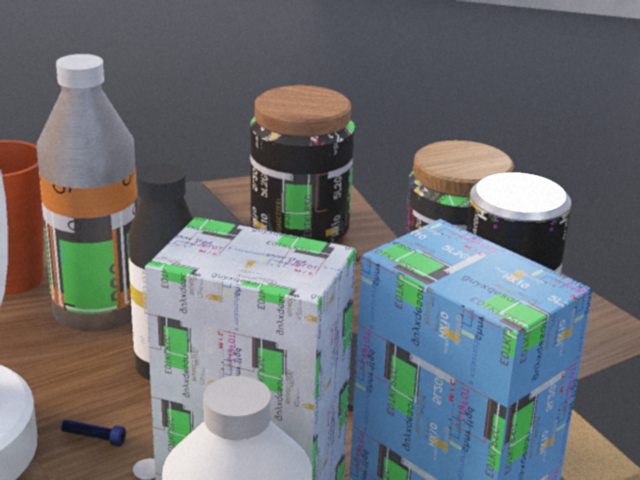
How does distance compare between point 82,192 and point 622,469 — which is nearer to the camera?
point 622,469

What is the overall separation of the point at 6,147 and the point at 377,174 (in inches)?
79.09

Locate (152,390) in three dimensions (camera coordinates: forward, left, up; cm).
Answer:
(58.6, 8.8, -7.9)

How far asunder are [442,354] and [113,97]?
2.79 metres

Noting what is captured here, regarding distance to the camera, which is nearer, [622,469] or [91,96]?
[622,469]

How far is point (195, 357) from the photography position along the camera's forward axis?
22.27 inches

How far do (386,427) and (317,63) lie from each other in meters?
3.00

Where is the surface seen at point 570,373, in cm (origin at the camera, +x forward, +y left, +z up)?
(55.9, -12.5, -6.7)

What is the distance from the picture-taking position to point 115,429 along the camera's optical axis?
2.233ft

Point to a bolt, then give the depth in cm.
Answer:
(96, 431), 68.4 cm

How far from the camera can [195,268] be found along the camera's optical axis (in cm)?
54.9

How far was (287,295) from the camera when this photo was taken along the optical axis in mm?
530

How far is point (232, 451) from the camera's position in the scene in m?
0.50

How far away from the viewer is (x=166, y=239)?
69.7 cm

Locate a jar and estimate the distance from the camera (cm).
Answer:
(301, 163), 87.0 cm

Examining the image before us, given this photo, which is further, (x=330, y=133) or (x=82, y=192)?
(x=330, y=133)

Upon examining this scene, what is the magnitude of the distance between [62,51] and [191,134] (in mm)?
796

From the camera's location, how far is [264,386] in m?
0.51

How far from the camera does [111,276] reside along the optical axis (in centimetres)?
78.2
